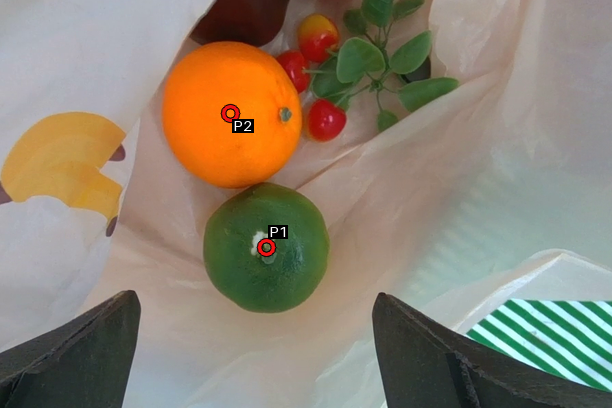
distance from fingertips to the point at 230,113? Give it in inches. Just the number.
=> 4.2
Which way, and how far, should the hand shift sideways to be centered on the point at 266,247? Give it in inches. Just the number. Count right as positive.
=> 0.2
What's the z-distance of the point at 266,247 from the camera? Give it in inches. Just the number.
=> 9.3
